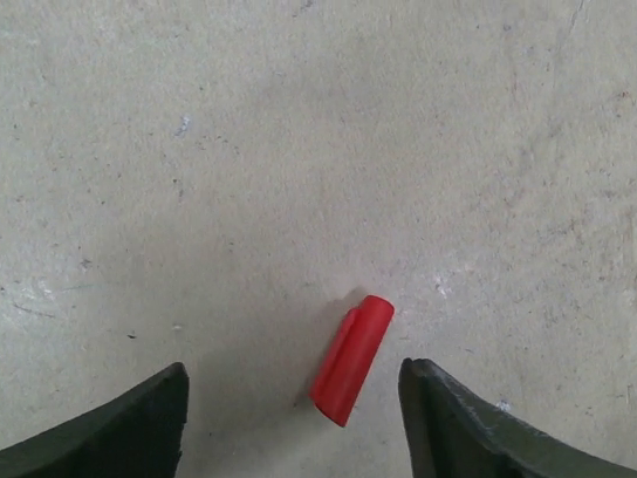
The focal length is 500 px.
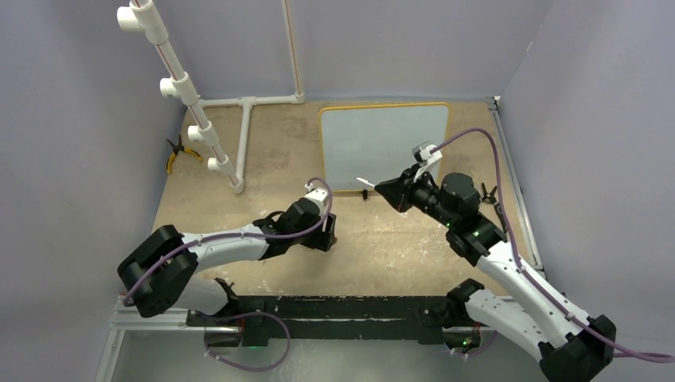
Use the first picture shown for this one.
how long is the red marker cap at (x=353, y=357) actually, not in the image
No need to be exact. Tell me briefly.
I'd guess 4 cm.
